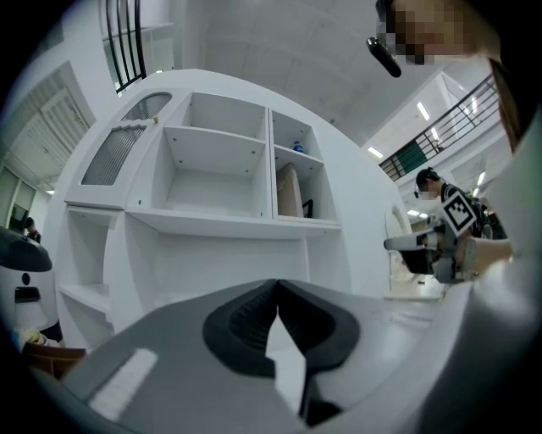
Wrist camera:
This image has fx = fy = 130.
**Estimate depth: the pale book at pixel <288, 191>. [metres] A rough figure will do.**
0.54 metres

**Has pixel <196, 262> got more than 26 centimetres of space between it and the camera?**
Yes

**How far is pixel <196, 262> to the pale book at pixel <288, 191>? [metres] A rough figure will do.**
0.48 metres

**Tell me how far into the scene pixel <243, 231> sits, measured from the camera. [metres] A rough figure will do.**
0.44 metres

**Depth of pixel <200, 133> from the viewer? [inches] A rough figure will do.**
15 inches

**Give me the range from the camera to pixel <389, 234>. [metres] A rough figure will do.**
0.98 metres

